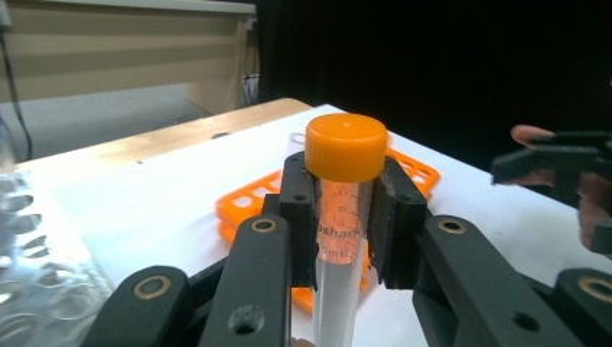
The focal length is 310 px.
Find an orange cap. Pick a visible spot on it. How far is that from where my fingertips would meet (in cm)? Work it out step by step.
Where the fingertips would meet: pixel (333, 179), depth ≈ 11.2 cm
Orange cap: pixel (345, 148), depth ≈ 8.3 cm
Forward = object depth − fingertip depth = 8.3 − 11.2 = -2.9 cm
Right of the fingertips ≈ 0.1 cm
Down from the fingertips ≈ -0.9 cm
Straight-line distance = √(forward² + right² + down²) = √((-2.9)² + 0.1² + (-0.9)²) = 3.0 cm
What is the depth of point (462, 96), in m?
1.038
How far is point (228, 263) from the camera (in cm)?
6.0
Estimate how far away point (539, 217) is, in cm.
41.1
